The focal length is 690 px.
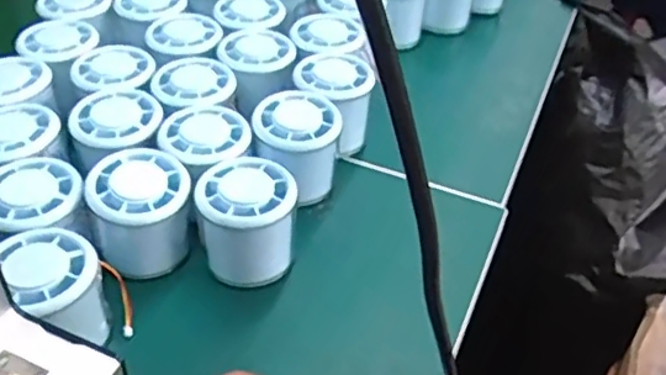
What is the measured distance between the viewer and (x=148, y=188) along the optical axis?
387mm

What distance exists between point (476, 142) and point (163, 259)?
0.263 metres

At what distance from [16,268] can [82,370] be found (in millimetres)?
92

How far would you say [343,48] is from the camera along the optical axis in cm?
51.4

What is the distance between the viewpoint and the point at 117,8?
547mm

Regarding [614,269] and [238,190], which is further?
[614,269]

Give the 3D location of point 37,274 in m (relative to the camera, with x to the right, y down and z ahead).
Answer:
(-0.146, 0.043, 0.341)

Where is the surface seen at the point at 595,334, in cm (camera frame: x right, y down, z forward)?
(29.3, 16.5, 77.3)

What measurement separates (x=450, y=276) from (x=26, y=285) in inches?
11.86

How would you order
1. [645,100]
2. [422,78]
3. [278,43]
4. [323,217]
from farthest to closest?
[645,100] > [422,78] > [278,43] > [323,217]

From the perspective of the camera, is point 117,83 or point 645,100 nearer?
point 117,83

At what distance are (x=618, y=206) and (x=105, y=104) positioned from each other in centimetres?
50.7

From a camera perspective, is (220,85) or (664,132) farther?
(664,132)

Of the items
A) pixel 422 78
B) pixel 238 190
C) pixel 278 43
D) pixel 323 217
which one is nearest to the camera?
pixel 238 190

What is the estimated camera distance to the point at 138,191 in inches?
15.11

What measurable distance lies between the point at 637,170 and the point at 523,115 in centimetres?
20.5

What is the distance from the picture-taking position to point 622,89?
2.240 ft

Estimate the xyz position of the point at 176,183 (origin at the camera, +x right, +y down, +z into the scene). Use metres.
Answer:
(-0.089, -0.002, 0.396)

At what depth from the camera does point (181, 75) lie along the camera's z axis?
1.563ft

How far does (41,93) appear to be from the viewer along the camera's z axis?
0.473 metres

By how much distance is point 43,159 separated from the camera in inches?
15.90

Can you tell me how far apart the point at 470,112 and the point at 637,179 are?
0.237 m

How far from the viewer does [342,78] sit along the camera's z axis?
484mm
